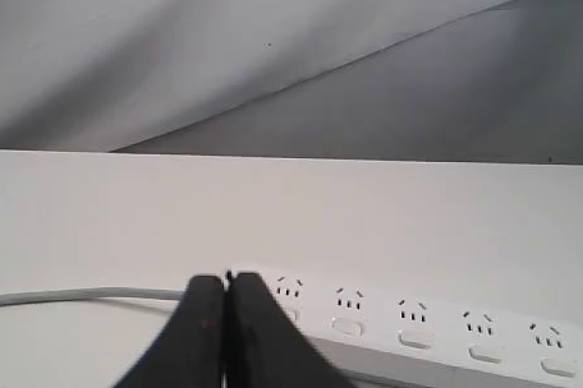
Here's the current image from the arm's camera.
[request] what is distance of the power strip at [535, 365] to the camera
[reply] The power strip at [535, 365] appears at a camera distance of 37.9 cm.
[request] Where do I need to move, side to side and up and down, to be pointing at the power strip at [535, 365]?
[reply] The sideways and vertical offset from the gripper's axis to the power strip at [535, 365] is 18.7 cm right and 16.6 cm down.
